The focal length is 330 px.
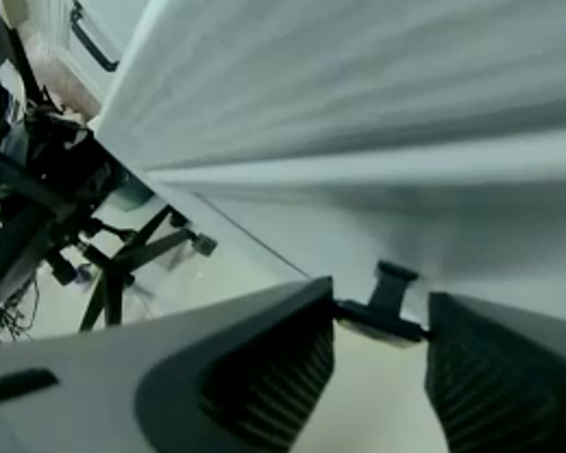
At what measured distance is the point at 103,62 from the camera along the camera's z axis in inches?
15.87

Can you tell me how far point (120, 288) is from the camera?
3.513 ft

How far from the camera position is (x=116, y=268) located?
107.8 cm

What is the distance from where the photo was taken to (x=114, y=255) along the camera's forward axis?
109.7 cm

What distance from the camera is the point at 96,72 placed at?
52.1 centimetres

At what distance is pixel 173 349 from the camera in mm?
70

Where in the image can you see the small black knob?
[386, 297]
